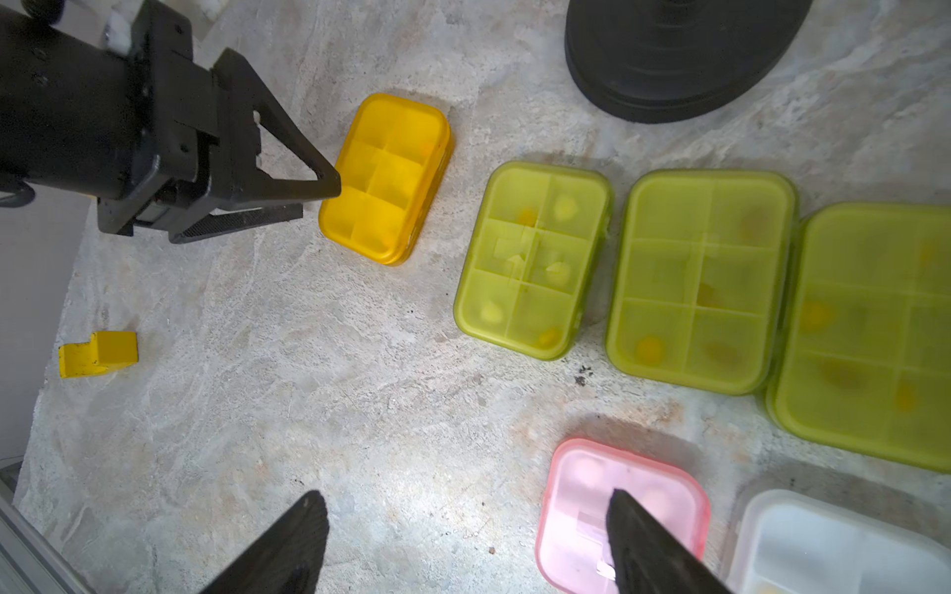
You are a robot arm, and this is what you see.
Tell me whether the jaws would still fall short of the yellow block once pushed 20 in along their axis. Return a boolean.
false
Is the target, the yellow block, left or right of where the fingers are?
left
